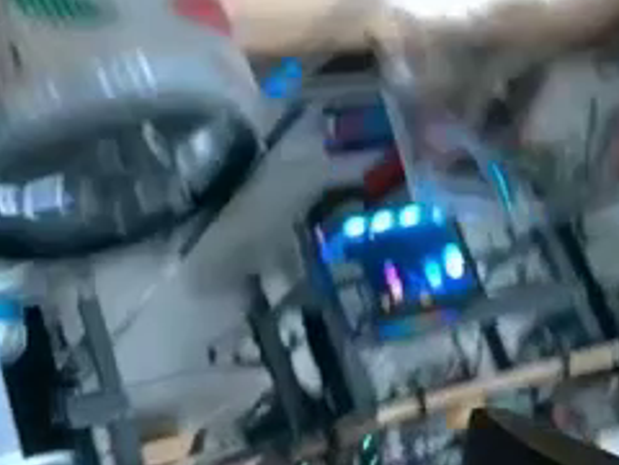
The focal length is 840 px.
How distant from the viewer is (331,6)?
434 mm

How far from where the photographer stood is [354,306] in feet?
10.48

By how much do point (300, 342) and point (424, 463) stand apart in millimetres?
677

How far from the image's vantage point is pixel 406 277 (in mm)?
3219

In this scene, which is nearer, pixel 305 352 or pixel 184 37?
pixel 184 37

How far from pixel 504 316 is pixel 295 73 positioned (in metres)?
3.06

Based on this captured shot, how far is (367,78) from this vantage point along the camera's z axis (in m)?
0.48

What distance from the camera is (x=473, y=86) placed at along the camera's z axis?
1.772 ft

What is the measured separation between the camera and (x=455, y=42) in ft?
1.71

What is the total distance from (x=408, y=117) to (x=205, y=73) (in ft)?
0.74

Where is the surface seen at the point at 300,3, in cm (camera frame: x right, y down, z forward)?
(-0.7, -10.7, 42.1)

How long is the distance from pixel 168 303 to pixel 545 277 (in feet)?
4.90

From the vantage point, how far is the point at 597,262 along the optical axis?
12.207ft

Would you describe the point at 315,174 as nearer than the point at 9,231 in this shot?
No

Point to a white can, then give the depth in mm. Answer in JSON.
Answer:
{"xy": [27, 42], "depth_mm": 174}

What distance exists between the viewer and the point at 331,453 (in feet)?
11.03

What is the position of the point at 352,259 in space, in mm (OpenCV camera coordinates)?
(139, 103, 3214)
